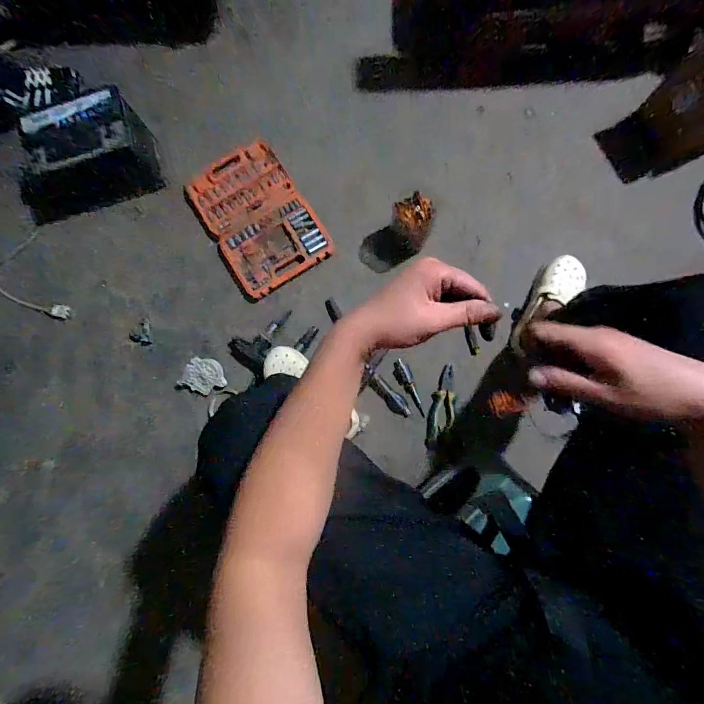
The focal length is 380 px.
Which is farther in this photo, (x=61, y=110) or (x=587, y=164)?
(x=587, y=164)

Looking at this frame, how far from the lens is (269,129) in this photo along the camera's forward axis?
3.260ft

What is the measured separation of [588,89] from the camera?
2.968ft

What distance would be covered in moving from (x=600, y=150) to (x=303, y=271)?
31.33 inches

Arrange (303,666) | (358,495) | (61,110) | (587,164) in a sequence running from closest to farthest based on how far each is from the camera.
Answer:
1. (303,666)
2. (358,495)
3. (61,110)
4. (587,164)

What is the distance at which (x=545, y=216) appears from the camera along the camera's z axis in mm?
976

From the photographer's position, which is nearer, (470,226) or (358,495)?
(358,495)

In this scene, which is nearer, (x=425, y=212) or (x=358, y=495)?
(x=358, y=495)

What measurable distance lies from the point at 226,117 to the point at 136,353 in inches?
26.51

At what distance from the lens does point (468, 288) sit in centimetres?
30.8

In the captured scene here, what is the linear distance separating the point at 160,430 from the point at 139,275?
41.8 centimetres

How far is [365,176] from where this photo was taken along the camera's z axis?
0.957 metres

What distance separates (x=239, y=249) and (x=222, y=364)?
0.293m

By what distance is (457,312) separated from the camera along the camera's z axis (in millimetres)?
308

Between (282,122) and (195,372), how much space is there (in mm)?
680

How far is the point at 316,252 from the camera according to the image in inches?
37.58

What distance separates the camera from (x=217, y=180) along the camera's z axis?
100.2 cm

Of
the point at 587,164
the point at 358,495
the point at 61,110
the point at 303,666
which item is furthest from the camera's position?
the point at 587,164

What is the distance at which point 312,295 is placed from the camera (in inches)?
37.77

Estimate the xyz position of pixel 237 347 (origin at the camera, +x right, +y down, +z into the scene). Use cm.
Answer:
(-28.6, -1.0, 94.7)

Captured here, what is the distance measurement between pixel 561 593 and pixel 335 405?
0.292 m

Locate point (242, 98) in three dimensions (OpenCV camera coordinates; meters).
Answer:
(-0.290, -0.673, 1.003)

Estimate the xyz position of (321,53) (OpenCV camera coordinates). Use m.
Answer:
(-0.074, -0.720, 0.915)
